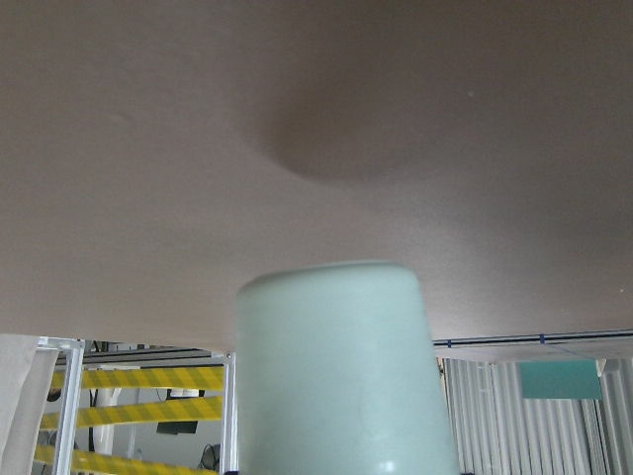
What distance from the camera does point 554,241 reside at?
0.221 meters

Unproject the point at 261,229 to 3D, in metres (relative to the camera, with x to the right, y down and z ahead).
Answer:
(-0.024, -0.005, 0.199)

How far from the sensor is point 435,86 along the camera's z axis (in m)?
0.101

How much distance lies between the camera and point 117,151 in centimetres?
13.0

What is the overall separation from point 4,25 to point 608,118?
0.436ft

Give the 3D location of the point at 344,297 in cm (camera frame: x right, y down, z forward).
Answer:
(0.5, 1.1, 8.6)

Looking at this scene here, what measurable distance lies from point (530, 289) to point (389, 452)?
30.0cm

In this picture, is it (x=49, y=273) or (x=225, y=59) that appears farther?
(x=49, y=273)

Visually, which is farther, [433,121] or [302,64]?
[433,121]

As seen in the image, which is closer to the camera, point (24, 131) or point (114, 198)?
point (24, 131)

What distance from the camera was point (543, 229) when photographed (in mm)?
202

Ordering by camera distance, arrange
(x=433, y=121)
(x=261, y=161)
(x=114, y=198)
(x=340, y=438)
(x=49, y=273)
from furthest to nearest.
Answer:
(x=49, y=273)
(x=114, y=198)
(x=261, y=161)
(x=433, y=121)
(x=340, y=438)

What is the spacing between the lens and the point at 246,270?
0.274 meters

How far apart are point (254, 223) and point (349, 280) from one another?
0.353 feet

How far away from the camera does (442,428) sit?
86 millimetres

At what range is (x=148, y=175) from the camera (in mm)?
145

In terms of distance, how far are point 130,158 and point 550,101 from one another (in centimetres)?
11.2

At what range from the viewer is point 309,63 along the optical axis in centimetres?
9.3

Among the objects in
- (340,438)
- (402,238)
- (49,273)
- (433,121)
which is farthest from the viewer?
(49,273)

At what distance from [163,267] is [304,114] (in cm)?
18.4

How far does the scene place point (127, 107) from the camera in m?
0.108

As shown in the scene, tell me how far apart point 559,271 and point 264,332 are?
0.826ft

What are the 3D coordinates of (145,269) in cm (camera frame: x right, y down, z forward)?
(-10.0, 1.7, 27.0)
